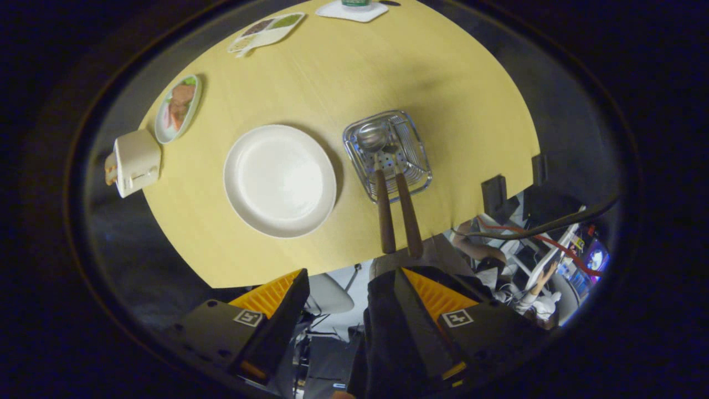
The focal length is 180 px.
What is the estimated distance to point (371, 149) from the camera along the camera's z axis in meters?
0.263

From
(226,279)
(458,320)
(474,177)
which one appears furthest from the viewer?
(226,279)

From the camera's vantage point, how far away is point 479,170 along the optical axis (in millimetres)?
276

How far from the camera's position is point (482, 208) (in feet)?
1.012

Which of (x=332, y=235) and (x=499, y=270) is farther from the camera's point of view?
(x=499, y=270)

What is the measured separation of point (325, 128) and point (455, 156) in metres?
0.219

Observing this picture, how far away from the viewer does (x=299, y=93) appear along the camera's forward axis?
0.225m

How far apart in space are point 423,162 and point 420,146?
0.098ft

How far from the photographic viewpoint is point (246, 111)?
0.229 metres

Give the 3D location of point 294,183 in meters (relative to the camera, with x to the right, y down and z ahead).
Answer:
(-0.105, -0.044, 0.284)

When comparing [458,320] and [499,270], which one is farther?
[499,270]

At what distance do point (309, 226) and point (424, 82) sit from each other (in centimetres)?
34.6

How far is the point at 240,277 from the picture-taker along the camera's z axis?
1.324 ft

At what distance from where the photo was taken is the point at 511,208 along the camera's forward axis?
0.297 metres

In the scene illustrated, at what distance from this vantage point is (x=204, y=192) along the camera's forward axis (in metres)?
0.290

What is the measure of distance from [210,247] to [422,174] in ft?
1.792

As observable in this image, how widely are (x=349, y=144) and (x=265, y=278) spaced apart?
0.418m

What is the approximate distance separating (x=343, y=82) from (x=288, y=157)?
0.164m

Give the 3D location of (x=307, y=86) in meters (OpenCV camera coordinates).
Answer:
(-0.082, -0.219, 0.220)

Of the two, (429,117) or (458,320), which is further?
(429,117)

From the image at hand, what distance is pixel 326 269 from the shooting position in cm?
36.8

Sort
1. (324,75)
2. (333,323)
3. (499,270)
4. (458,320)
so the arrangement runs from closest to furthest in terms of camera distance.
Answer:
(458,320), (324,75), (499,270), (333,323)

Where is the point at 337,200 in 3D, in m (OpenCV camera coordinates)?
(-0.036, -0.011, 0.303)
